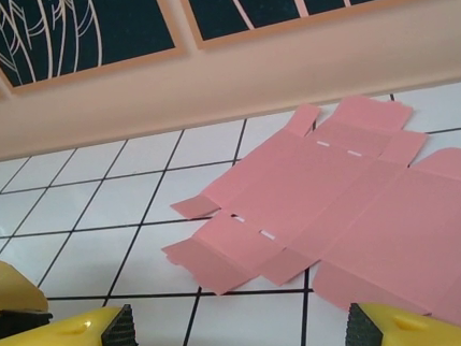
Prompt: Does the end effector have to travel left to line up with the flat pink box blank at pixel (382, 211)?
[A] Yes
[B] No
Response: [B]

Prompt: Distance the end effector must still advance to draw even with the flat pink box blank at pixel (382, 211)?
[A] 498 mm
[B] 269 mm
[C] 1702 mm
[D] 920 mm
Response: [B]

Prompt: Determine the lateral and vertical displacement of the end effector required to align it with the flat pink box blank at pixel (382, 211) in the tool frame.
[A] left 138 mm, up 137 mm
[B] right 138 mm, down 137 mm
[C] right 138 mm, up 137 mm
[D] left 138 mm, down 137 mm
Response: [B]

